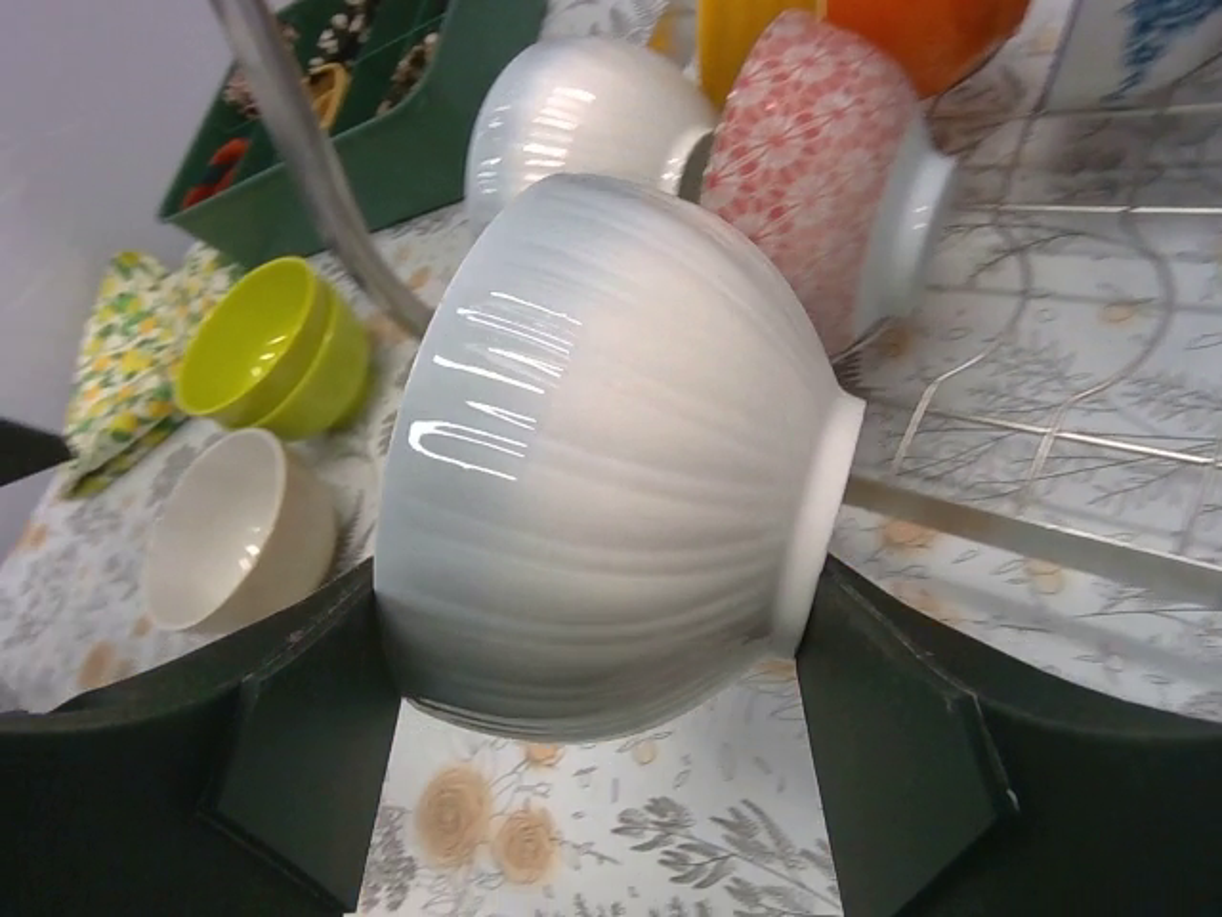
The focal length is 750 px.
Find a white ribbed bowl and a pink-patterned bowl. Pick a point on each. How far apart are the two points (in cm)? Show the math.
White ribbed bowl: pixel (600, 106), depth ≈ 24.2 cm
Pink-patterned bowl: pixel (829, 172), depth ≈ 19.8 cm
Gap in the image plane ≈ 7.3 cm
Depth gap = 24.2 − 19.8 = 4.4 cm
Total distance = √(gap in the image plane² + depth gap²) = √(7.3² + 4.4²) = 8.5 cm
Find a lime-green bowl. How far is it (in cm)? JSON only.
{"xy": [249, 354], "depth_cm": 48.5}
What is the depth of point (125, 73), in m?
0.73
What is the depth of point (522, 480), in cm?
10.9
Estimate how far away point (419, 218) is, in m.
0.55
